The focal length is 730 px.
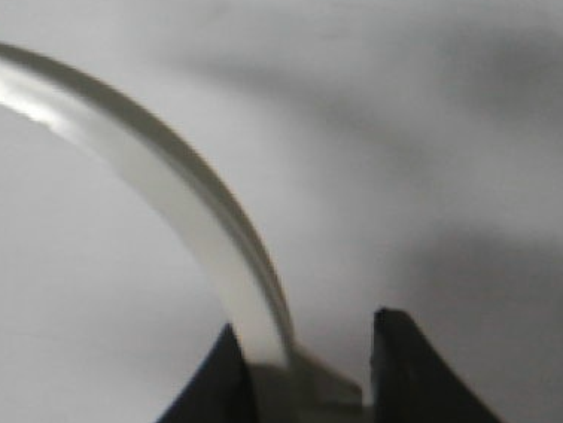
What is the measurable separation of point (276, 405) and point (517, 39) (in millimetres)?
131

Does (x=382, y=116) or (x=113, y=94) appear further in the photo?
(x=382, y=116)

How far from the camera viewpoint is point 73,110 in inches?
3.88

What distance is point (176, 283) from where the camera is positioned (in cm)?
20.0

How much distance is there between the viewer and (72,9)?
0.189 metres

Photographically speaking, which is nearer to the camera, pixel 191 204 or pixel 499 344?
pixel 191 204

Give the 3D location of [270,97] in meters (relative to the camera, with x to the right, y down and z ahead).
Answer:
(-0.003, -0.030, 0.189)

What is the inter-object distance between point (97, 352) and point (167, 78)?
0.077 meters

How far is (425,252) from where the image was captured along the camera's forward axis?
19.4cm

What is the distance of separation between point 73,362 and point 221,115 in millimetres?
79

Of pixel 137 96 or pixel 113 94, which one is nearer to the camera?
pixel 113 94

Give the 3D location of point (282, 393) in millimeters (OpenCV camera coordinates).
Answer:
(0, 22, 90)

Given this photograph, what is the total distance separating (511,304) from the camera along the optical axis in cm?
19.5

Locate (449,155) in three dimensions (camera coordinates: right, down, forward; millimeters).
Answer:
(44, -15, 189)

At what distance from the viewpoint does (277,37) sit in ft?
0.612

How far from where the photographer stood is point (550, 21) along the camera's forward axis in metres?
0.181

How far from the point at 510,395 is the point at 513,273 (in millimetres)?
34

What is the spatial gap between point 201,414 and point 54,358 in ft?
0.432

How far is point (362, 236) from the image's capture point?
195 mm

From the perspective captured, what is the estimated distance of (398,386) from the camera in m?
0.092

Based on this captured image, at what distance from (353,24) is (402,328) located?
0.101 metres
